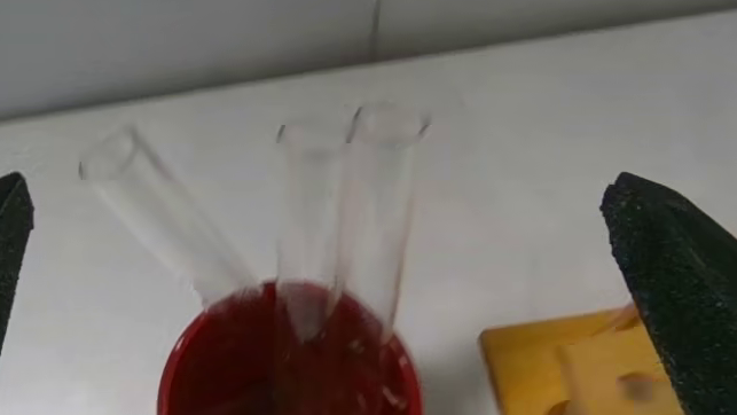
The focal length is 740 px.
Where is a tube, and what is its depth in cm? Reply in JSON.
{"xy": [122, 166], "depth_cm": 38.0}
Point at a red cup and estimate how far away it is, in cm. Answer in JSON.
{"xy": [218, 365], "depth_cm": 25.2}
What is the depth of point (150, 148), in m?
0.382
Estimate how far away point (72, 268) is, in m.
0.361
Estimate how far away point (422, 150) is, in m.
0.373
